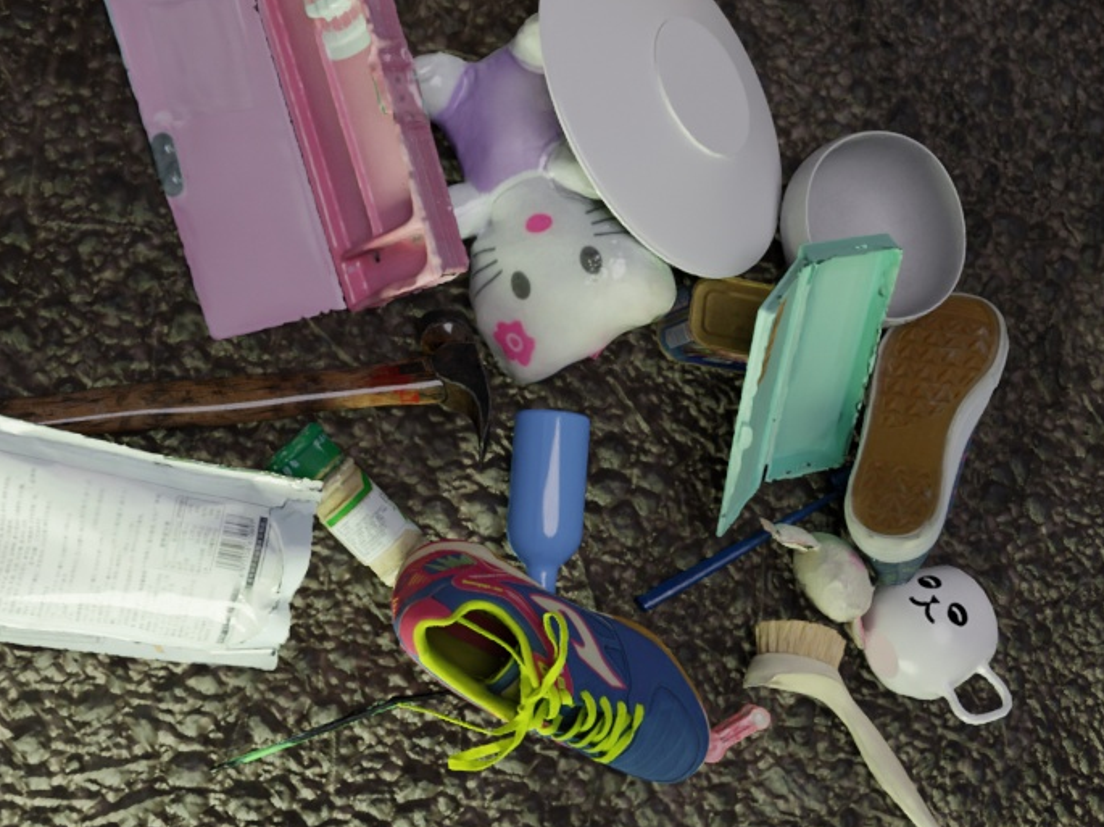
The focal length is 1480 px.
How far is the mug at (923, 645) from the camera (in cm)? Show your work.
Opposite edges: (852, 633), (999, 634)
Actual size parallel to the image plane ≈ 10.1 cm
Apparent size = √((999 - 852)² + (634 - 633)²) = 147 px
Depth = focal length · actual size / apparent size = 1480 · 10.1 / 147 = 101.7 cm
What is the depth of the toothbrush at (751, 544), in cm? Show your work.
Opposite edges: (638, 610), (848, 477)
Actual size parallel to the image plane ≈ 17.0 cm
Apparent size = √((848 - 638)² + (610 - 477)²) = 249 px
Depth = focal length · actual size / apparent size = 1480 · 17.0 / 249 = 101.0 cm
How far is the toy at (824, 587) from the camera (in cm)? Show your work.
Opposite edges: (768, 521), (862, 644)
Actual size parallel to the image plane ≈ 10.4 cm
Apparent size = √((862 - 768)² + (644 - 521)²) = 155 px
Depth = focal length · actual size / apparent size = 1480 · 10.4 / 155 = 99.3 cm
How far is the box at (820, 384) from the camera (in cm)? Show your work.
Opposite edges: (805, 246), (725, 532)
Actual size parallel to the image plane ≈ 19.0 cm
Apparent size = √((805 - 725)² + (532 - 246)²) = 297 px
Depth = focal length · actual size / apparent size = 1480 · 19.0 / 297 = 94.7 cm
